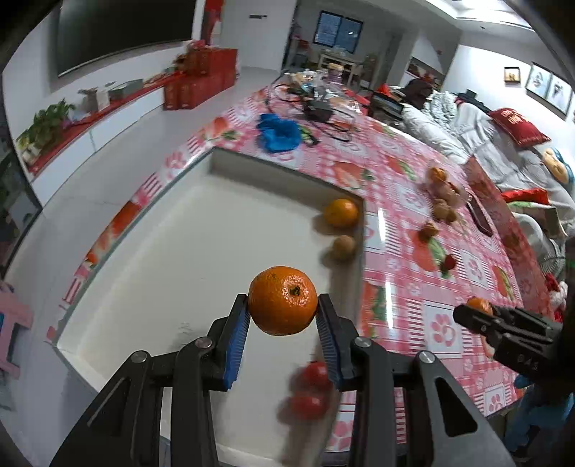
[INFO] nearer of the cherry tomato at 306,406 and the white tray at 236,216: cherry tomato
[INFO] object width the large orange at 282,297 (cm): 3
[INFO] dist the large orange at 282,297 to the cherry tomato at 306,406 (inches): 4
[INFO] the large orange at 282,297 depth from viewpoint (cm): 10
